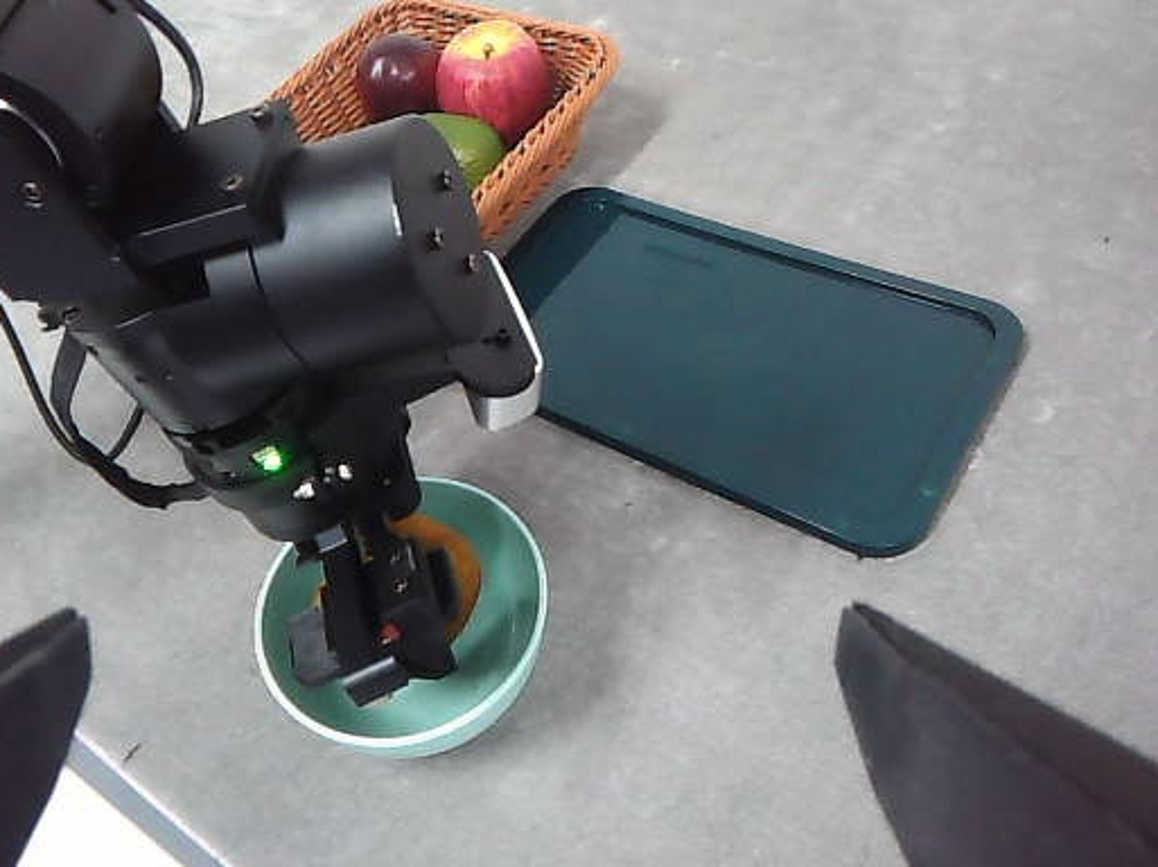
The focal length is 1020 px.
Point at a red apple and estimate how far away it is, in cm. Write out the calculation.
Location: (493, 80)
Edges: (444, 48), (548, 102)
Span in the image = sqrt((548 - 444)^2 + (102 - 48)^2) = 117 px
Physical span: about 7.1 cm
Depth = focal length * physical span / span in the image = 1020 * 7.1 / 117 = 61.9 cm
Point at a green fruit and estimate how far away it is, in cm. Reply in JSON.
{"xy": [477, 147], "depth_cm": 58.8}
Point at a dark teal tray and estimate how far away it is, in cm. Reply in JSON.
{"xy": [818, 387], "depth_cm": 50.2}
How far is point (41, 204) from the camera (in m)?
0.24
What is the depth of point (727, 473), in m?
0.48
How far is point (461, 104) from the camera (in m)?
0.61
